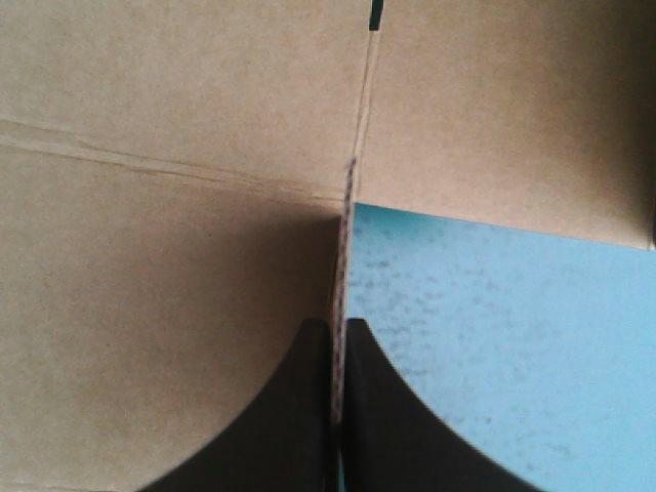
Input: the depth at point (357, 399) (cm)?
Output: 9cm
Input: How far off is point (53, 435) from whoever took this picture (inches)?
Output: 7in
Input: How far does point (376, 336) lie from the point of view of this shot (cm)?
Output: 23cm
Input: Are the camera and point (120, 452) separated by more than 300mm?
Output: No
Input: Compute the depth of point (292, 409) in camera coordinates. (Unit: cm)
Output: 8cm
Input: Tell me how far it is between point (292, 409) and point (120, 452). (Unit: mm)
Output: 143mm
